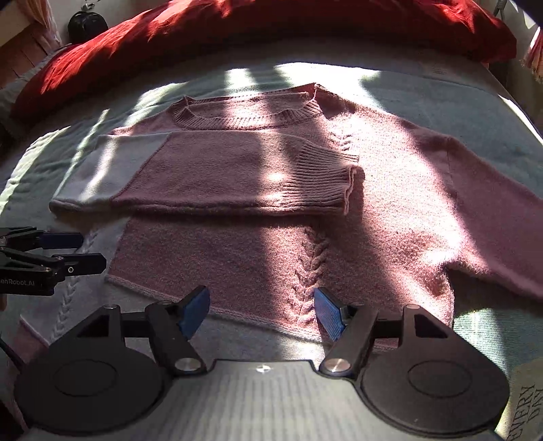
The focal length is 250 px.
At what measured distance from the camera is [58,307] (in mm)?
199

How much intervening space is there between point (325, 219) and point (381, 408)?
156mm

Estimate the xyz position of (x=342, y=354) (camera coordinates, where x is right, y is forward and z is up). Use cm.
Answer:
(2.2, 6.2, -3.4)

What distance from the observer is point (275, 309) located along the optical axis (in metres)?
0.162

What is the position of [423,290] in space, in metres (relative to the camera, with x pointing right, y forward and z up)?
(0.113, 0.149, -0.040)

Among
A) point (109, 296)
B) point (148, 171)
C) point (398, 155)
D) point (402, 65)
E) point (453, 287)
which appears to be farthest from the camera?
point (402, 65)

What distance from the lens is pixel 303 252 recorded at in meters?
0.177

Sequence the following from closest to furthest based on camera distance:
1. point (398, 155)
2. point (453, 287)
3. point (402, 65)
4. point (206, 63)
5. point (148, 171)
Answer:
point (453, 287) < point (398, 155) < point (148, 171) < point (402, 65) < point (206, 63)

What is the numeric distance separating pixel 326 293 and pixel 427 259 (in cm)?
9.2

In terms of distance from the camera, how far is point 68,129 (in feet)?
1.542

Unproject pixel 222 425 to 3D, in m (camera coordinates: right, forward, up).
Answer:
(-0.008, 0.038, -0.037)

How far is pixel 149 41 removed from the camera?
0.435 m

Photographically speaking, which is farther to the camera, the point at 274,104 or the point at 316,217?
the point at 274,104

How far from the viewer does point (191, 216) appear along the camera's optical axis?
0.685 ft

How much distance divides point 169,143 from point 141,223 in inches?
4.38

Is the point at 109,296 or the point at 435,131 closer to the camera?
the point at 109,296

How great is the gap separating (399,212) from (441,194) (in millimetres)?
50

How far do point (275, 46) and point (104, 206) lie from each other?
0.434m

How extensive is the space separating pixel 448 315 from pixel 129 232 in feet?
0.893

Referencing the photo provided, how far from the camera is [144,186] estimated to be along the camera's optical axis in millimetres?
237

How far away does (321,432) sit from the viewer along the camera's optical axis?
0.117 feet

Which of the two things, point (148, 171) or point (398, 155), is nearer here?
point (398, 155)

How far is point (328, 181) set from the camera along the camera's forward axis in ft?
0.625
